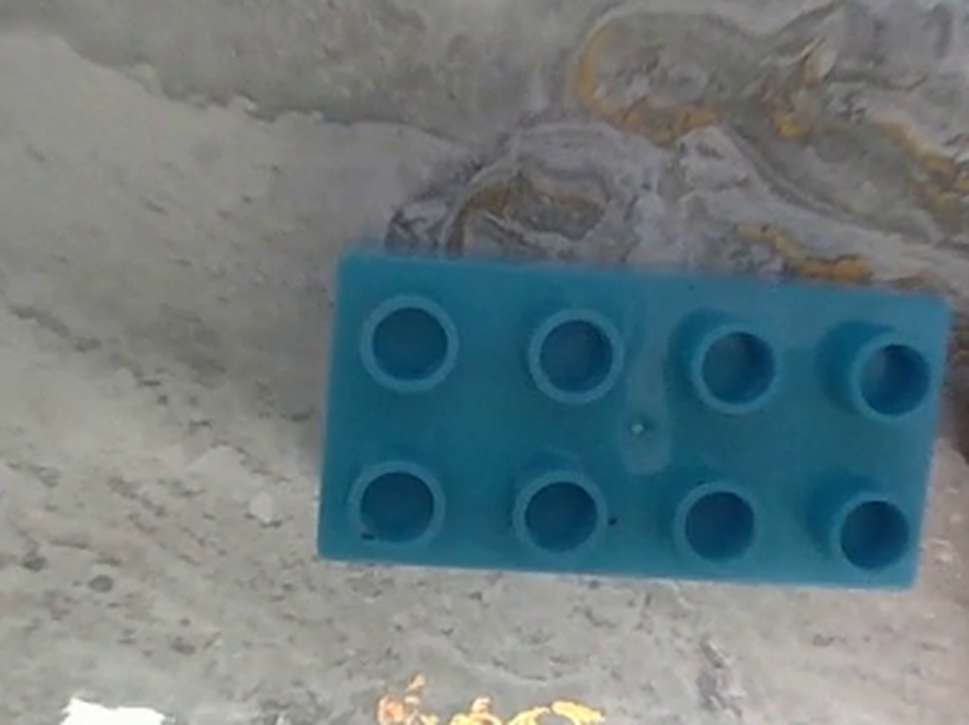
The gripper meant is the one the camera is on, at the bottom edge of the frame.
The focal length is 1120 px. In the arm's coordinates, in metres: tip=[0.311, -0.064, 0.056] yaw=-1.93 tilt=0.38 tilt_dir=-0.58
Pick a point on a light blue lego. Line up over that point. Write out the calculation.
Light blue lego: at (534, 420)
Going straight down, the gripper lands at: (480, 562)
Gap right in the image ≈ 0.005 m
Gap up in the image ≈ 0.021 m
Image right, in the arm's axes = (cos(yaw), sin(yaw)) = (cos(-1.93), sin(-1.93)) = (-0.352, -0.936)
Image up, in the arm's axes = (-sin(yaw), cos(yaw)) = (0.936, -0.352)
Move = gap right × image right + gap up × image up = 0.005 × (-0.352, -0.936) + 0.021 × (0.936, -0.352) = (0.018, -0.012) m
Goal = tip + move = (0.311, -0.064) + (0.018, -0.012) = (0.329, -0.076) m
Distance to move = √(0.018² + (-0.012)²) = 0.022 m
Lined up already (within 0.02 m)? 0.022 ≥ 0.02, so no
